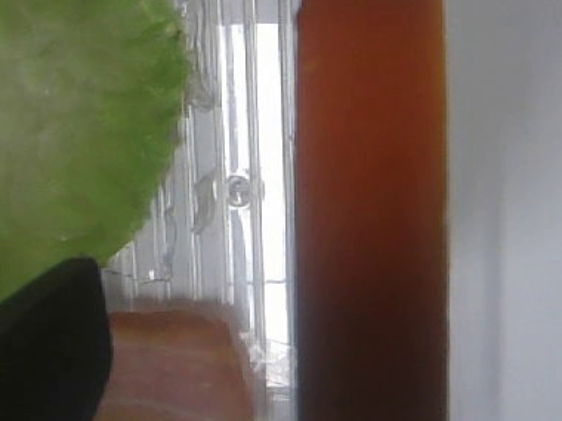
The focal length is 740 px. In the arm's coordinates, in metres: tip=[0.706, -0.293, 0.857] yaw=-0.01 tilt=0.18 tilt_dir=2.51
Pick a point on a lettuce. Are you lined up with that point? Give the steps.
Lettuce: at (48, 67)
Spot straight below the gripper: (380, 298)
Gap right in the image ≈ -0.104 m
Gap up in the image ≈ 0.017 m
Image right, in the arm's axes = (cos(yaw), sin(yaw)) = (cos(-0.01), sin(-0.01)) = (1.000, -0.010)
Image up, in the arm's axes = (-sin(yaw), cos(yaw)) = (0.010, 1.000)
Move = gap right × image right + gap up × image up = -0.104 × (1.000, -0.010) + 0.017 × (0.010, 1.000) = (-0.104, 0.018) m
Goal = tip + move = (0.706, -0.293) + (-0.104, 0.018) = (0.602, -0.275) m
Length of the move = √((-0.104)² + 0.018²) = 0.106 m
Lined up (within 0.02 m)? 0.106 ≥ 0.02, so no
